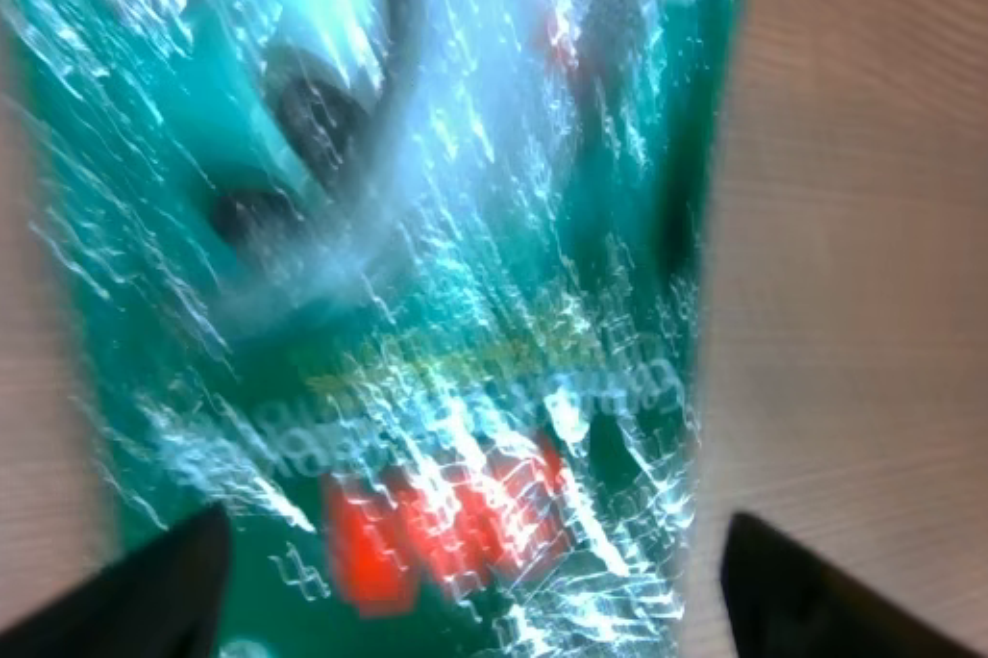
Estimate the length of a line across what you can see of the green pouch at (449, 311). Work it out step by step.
Real size ≈ 14.3 cm
Endpoints: (77, 311), (700, 311)
Size in pixels = 700 - 77 = 623 px
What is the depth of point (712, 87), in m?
0.148
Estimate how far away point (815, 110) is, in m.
0.163
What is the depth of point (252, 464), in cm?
13.2
